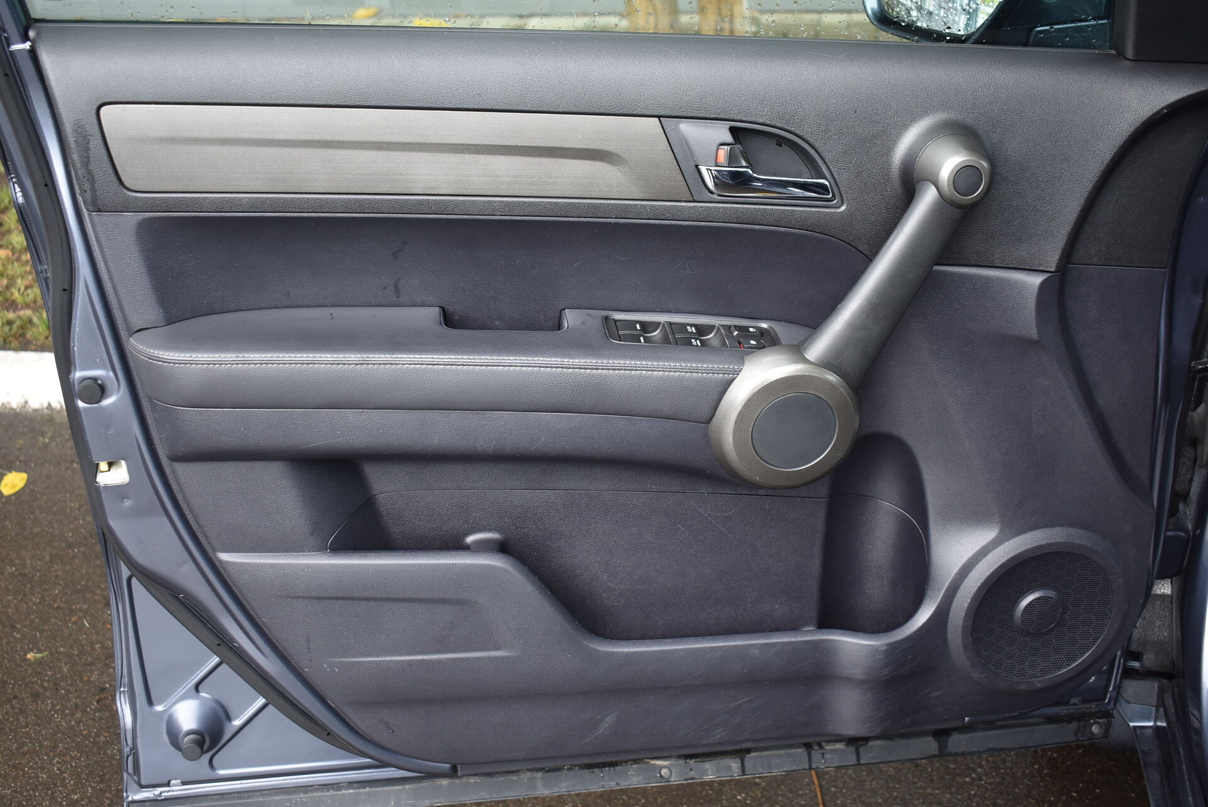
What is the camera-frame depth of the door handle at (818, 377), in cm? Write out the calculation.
Opposite edges: (953, 134), (750, 483)
Physical size parallel to the image plane ≈ 37.0 cm
Size in pixels = √((953 - 750)² + (483 - 134)²) = 404 px
Focal length ≈ 1410 px
Distance = focal length × physical size / size in pixels = 1410 × 37.0 / 404 = 129.1 cm
